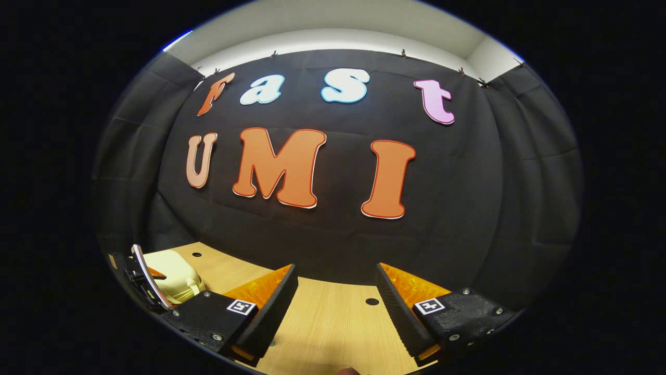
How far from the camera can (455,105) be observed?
51.4 cm

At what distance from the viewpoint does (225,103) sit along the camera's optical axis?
584 millimetres

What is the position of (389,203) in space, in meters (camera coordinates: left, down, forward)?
(-0.181, 0.046, 0.544)

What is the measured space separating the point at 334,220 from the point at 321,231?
0.07 metres

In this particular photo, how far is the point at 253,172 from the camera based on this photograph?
560 mm

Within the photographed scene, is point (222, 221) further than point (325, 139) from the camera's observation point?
Yes

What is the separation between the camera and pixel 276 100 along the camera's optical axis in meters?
0.56

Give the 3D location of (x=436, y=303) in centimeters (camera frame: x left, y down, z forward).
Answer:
(-5.5, 6.8, 5.8)

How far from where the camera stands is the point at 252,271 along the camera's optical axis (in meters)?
0.58

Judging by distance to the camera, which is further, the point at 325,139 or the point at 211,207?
the point at 211,207

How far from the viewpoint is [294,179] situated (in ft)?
1.80

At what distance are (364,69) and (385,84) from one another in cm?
13.0

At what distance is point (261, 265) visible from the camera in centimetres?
63.5

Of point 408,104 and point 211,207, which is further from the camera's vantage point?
point 211,207

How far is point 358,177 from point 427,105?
1.517 feet

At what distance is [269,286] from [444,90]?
0.93 meters

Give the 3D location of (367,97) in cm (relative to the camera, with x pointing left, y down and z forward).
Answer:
(-12.1, -40.8, 53.6)

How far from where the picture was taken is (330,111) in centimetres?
54.4

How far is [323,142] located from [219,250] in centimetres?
76.9

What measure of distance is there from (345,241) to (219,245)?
609 millimetres

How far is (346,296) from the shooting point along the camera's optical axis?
1.706 feet
